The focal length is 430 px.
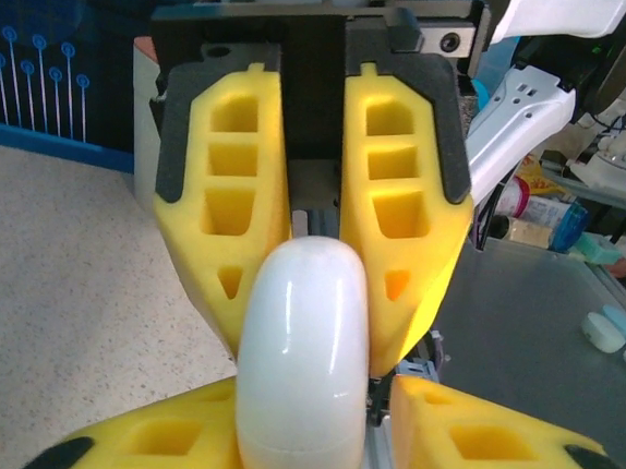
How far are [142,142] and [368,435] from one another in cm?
40.5

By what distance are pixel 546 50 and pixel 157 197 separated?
1.367 feet

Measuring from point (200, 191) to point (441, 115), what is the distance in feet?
0.176

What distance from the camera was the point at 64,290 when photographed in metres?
0.422

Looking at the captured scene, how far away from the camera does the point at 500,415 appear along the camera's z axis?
0.068 m

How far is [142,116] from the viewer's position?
48.6 centimetres

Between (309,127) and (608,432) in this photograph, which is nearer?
(309,127)

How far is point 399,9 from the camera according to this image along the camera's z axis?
0.111m

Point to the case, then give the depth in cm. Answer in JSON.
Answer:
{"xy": [300, 374], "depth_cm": 5.8}

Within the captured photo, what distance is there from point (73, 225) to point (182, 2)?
1.052ft

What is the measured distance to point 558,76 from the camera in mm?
374

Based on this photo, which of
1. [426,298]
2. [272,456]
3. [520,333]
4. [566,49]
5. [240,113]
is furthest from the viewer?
[520,333]

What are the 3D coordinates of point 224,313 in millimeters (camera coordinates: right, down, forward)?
(-16, 14, 76)

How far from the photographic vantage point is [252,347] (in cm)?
6.3

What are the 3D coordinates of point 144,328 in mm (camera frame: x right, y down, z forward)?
(-163, 91, 411)

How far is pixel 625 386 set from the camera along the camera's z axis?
534 millimetres

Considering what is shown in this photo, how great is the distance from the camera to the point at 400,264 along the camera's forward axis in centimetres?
7.9

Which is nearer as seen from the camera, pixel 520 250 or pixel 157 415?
pixel 157 415
